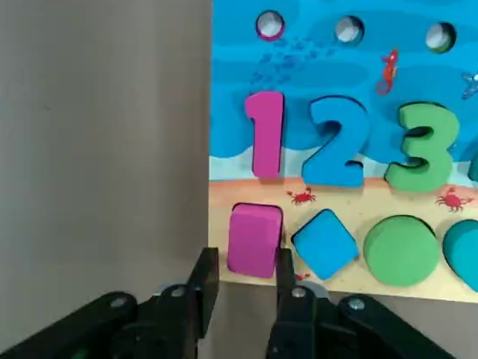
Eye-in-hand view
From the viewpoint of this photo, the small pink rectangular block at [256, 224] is 14.7 centimetres away.
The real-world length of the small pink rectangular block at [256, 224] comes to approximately 3.3 centimetres.
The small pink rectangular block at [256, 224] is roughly 2.3 centimetres across.
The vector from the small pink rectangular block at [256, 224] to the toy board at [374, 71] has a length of 8.1 centimetres.
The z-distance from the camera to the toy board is 13.4 centimetres.
